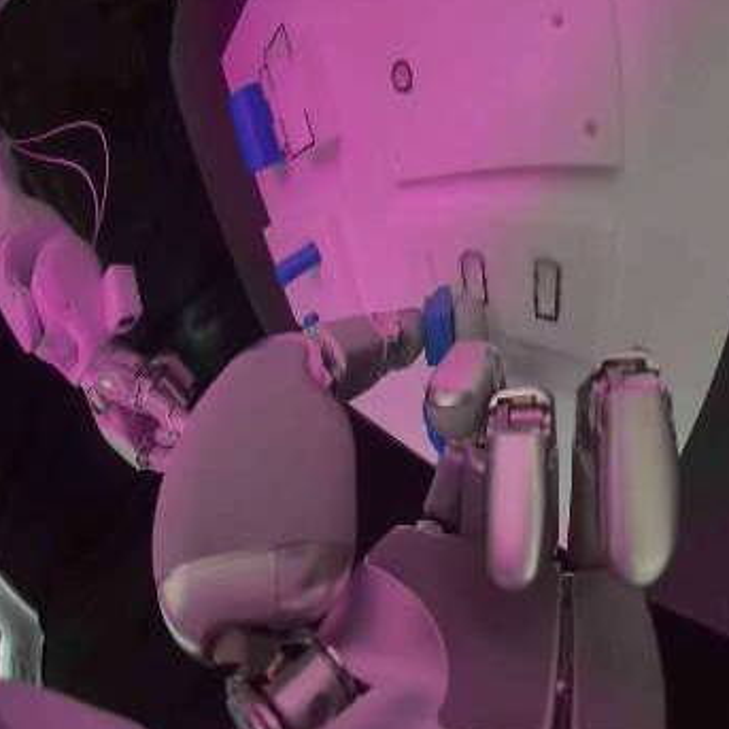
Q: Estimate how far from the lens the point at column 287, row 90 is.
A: The point at column 287, row 90 sits about 16.2 centimetres away.
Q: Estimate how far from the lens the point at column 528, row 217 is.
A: The point at column 528, row 217 sits about 10.3 centimetres away.
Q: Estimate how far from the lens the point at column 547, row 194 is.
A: The point at column 547, row 194 sits about 9.2 centimetres away.
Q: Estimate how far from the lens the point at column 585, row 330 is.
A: The point at column 585, row 330 sits about 10.3 centimetres away.
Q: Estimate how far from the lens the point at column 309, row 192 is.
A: The point at column 309, row 192 sits about 22.6 centimetres away.
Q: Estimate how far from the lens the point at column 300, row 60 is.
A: The point at column 300, row 60 sits about 14.1 centimetres away.
